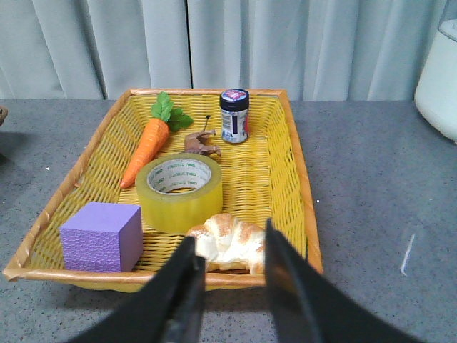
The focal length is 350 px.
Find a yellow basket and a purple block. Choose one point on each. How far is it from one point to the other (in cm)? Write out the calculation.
Yellow basket: pixel (296, 164), depth ≈ 44.3 cm
Purple block: pixel (100, 236), depth ≈ 33.2 cm
Offset in the image plane ≈ 21.7 cm
Depth offset = 44.3 − 33.2 = 11.1 cm
Distance = √(offset in the image plane² + depth offset²) = √(21.7² + 11.1²) = 24.4 cm
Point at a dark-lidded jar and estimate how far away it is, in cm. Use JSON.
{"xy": [234, 116], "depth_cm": 55.7}
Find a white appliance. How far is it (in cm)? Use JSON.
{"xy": [439, 78], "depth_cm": 58.9}
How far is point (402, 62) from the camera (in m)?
0.693
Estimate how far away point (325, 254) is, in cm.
41.0
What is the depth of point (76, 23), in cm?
66.9
